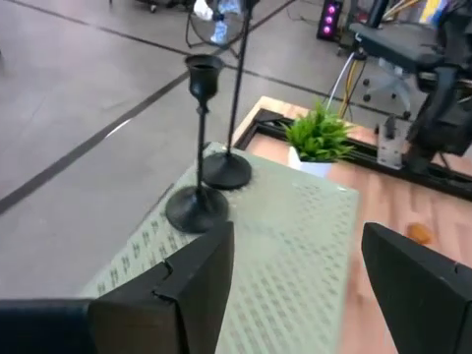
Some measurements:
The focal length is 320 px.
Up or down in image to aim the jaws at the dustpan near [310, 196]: dustpan not visible
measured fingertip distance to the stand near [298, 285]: 8.6 inches
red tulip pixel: can't see any red tulip
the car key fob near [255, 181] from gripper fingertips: not in this picture
